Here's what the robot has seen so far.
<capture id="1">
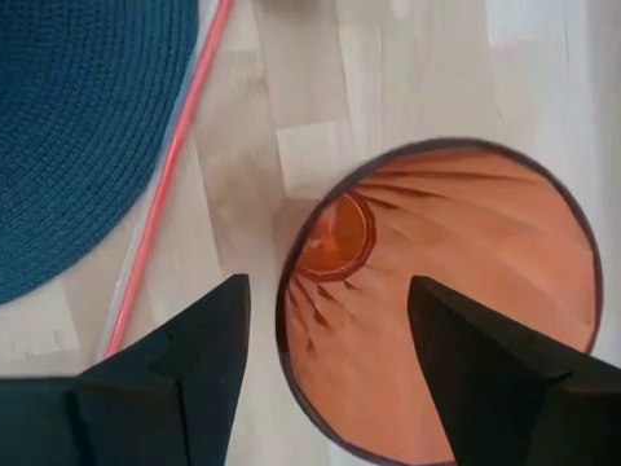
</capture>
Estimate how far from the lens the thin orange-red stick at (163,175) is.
243 mm
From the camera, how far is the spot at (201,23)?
236 mm
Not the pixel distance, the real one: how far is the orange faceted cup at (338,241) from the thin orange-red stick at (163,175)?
129 mm
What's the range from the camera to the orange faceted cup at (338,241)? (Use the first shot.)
168 mm
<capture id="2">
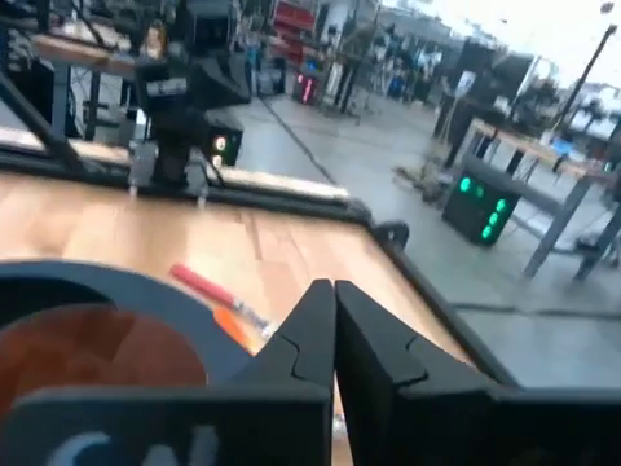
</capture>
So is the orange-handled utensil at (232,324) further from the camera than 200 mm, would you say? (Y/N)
Y
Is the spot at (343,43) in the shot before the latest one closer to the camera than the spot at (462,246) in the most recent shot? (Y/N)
Y
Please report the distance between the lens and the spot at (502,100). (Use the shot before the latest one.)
280 mm
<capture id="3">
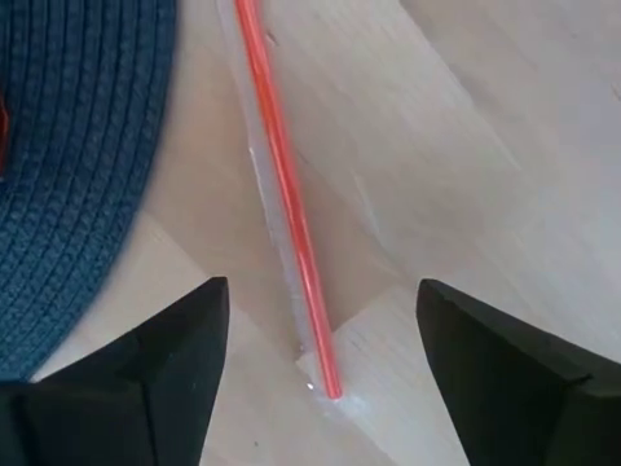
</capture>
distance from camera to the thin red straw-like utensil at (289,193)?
137 mm
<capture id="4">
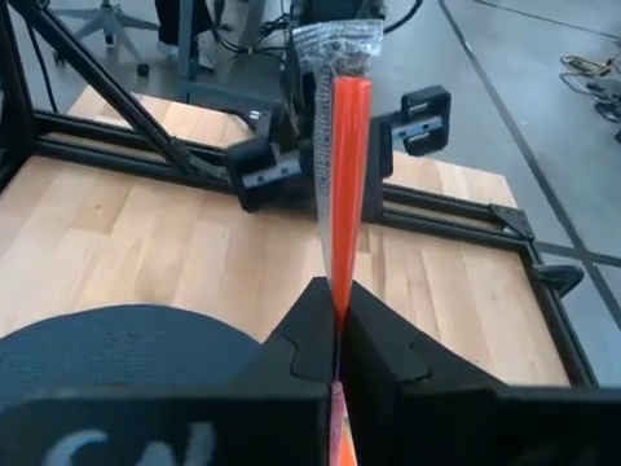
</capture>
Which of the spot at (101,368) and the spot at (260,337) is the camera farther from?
the spot at (260,337)
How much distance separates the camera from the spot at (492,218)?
597 mm
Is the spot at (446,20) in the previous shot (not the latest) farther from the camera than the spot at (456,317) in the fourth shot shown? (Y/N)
N
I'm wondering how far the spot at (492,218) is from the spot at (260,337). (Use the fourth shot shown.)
375 mm
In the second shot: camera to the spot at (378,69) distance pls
4165 mm
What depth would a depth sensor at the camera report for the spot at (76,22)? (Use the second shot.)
1618 mm
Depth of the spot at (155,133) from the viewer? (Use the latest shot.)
467 mm
